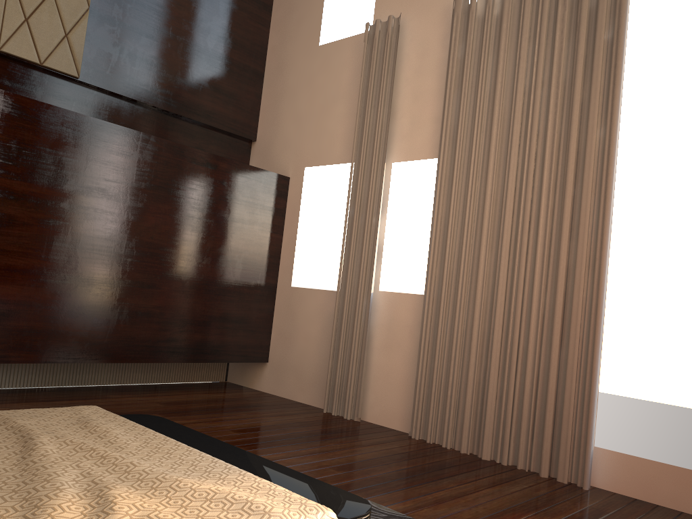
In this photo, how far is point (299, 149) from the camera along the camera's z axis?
5.75 metres

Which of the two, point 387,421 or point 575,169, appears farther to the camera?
point 387,421

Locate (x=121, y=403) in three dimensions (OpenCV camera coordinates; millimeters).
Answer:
(-1675, 1071, 4469)

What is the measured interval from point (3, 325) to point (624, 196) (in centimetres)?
436

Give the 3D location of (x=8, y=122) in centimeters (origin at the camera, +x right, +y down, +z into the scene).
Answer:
(-222, -90, 395)

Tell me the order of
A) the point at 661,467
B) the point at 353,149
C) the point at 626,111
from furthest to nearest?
the point at 353,149 > the point at 626,111 > the point at 661,467

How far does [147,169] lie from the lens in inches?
185

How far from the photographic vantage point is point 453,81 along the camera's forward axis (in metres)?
4.51

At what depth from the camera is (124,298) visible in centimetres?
459

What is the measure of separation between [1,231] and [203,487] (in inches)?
121

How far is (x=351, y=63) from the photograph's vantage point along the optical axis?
542 centimetres

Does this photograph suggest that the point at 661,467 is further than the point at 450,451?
No

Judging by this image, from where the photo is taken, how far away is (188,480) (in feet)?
5.51

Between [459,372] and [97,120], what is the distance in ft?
10.5

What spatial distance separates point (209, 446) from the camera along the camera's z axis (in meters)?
2.31

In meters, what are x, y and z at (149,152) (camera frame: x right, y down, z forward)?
(-1.54, -0.84, 4.69)

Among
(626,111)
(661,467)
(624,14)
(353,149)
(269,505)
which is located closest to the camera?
(269,505)

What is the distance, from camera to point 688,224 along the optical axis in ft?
13.1

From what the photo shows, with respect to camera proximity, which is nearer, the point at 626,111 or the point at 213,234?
the point at 626,111

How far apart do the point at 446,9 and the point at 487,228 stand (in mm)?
1887

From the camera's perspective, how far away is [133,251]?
15.2ft

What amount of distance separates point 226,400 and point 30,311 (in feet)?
5.59

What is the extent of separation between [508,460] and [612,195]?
180 centimetres
